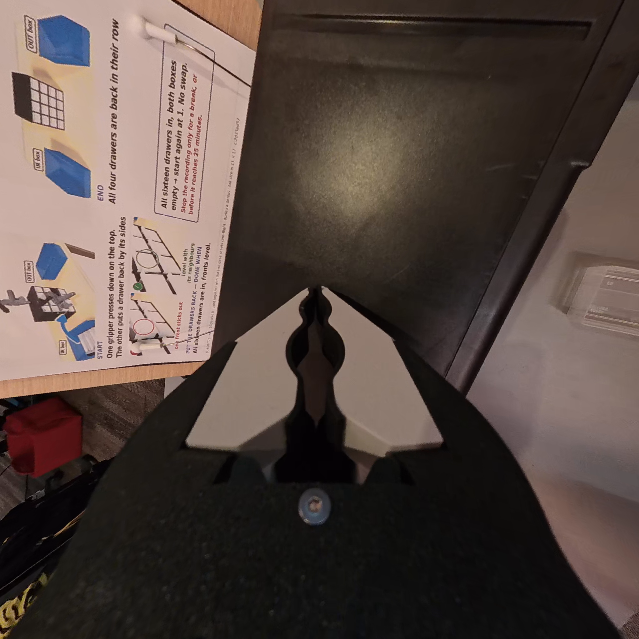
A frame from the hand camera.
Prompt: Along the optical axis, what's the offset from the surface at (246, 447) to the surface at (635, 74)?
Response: around 3.0 centimetres

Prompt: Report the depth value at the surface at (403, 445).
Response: around 6.4 centimetres

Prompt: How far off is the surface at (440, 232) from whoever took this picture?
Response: around 12.5 centimetres

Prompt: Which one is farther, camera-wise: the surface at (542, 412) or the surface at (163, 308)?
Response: the surface at (542, 412)

